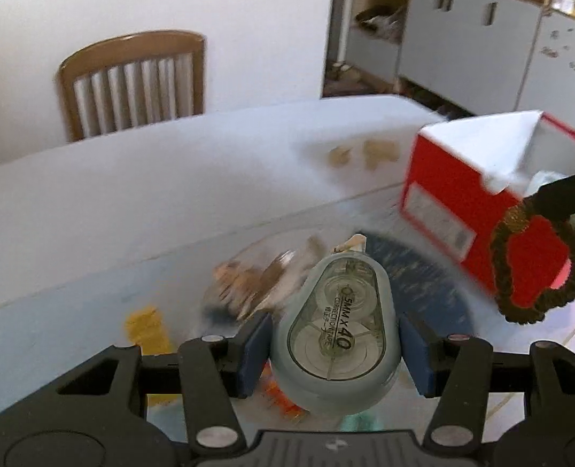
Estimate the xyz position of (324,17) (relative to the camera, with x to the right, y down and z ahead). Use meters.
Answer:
(0.122, -0.812, 1.353)

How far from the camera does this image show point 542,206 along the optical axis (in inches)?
5.70

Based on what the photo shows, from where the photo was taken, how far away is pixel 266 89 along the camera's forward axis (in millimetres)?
1440

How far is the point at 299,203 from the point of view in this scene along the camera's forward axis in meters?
0.475

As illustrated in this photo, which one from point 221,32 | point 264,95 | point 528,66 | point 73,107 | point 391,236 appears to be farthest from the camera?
point 528,66

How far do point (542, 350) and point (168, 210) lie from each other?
0.425 meters

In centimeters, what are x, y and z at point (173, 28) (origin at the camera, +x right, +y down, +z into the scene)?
(-37.7, -64.1, 112.0)

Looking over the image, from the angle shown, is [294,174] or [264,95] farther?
[264,95]

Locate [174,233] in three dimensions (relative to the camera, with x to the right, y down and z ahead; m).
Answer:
(-0.123, 0.001, 0.425)

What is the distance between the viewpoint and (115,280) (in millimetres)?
368

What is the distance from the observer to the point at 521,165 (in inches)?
22.17

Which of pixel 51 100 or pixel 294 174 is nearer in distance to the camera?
pixel 294 174

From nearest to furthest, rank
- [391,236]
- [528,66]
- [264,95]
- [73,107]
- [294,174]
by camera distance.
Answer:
[391,236] → [294,174] → [73,107] → [264,95] → [528,66]

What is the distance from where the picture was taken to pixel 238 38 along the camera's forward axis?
4.109ft

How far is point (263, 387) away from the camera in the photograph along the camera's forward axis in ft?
0.950

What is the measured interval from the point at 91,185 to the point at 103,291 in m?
0.194

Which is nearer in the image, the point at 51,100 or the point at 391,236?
the point at 391,236

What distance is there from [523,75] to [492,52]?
0.252 meters

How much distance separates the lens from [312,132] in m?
0.615

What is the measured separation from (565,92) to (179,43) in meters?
1.864

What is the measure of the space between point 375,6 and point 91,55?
267.6 cm

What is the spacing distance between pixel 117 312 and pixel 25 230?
0.196 meters

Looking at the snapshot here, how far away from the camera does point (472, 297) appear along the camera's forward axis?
14.46 inches
